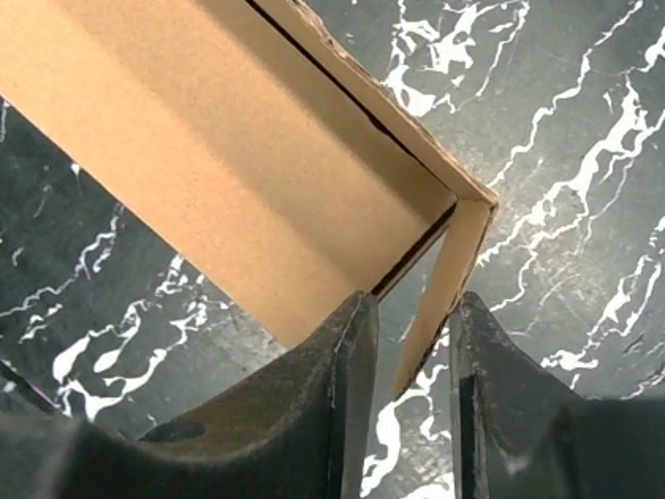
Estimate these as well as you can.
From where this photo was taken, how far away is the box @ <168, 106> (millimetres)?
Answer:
roughly 184 millimetres
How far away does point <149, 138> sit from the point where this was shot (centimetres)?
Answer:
roughly 19 centimetres
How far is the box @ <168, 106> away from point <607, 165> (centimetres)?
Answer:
roughly 25 centimetres
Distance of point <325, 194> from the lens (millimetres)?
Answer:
roughly 182 millimetres
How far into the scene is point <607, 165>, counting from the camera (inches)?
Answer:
roughly 14 inches
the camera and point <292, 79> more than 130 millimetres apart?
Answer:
yep
